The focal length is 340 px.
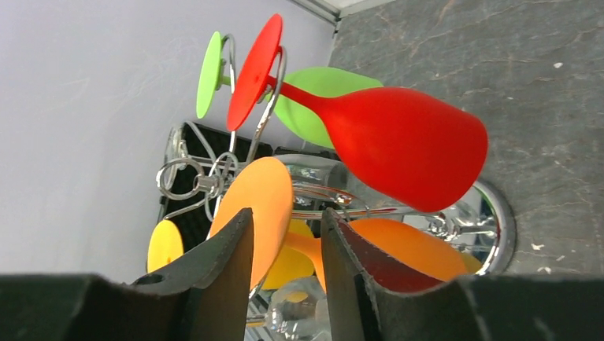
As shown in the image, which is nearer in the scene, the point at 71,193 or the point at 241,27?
the point at 71,193

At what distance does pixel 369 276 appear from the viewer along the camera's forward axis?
0.08 m

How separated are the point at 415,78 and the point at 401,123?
371 mm

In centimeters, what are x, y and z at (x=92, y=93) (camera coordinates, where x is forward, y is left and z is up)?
(61.7, 38.9, 14.3)

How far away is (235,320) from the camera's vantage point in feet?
0.31

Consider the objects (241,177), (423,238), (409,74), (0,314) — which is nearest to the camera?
(0,314)

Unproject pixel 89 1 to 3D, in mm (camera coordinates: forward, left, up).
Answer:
(587, 376, 298)

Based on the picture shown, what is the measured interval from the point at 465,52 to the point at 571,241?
0.28m

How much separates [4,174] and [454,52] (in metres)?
0.77

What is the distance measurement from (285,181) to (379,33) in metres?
0.58

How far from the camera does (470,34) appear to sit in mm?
488

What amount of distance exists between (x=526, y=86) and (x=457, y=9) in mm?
180

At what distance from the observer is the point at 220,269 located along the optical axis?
0.08 m

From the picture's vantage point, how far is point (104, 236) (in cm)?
67.3

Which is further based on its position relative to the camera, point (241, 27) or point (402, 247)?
point (241, 27)

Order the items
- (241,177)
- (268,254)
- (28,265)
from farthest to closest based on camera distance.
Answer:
(28,265) > (241,177) > (268,254)

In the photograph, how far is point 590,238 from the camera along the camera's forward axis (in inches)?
12.98

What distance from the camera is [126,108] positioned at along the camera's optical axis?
0.65 metres

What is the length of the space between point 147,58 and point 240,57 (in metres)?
0.19

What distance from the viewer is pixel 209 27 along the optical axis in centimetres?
69.9

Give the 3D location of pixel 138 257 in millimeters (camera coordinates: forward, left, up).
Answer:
(716, 352, -188)

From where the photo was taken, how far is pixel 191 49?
0.69m
